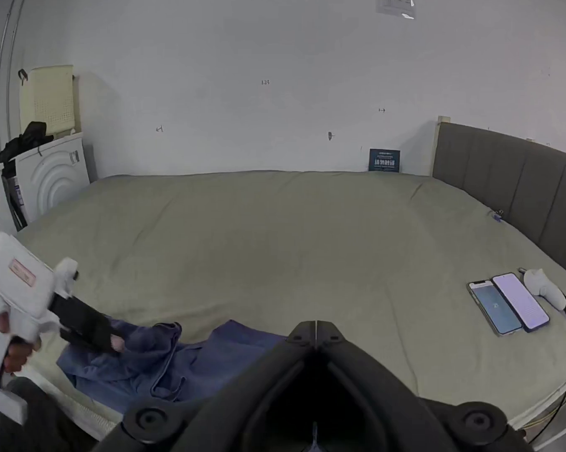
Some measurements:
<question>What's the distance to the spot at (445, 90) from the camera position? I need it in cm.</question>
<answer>About 94.5 centimetres</answer>
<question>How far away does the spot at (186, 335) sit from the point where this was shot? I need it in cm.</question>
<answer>About 33.6 centimetres</answer>
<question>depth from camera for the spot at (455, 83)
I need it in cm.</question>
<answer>About 91.1 centimetres</answer>
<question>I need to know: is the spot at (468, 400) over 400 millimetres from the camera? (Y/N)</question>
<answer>N</answer>
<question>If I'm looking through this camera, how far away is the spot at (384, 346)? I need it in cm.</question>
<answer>About 29.9 centimetres</answer>
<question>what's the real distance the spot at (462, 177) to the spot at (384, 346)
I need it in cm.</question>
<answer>About 86.7 centimetres</answer>
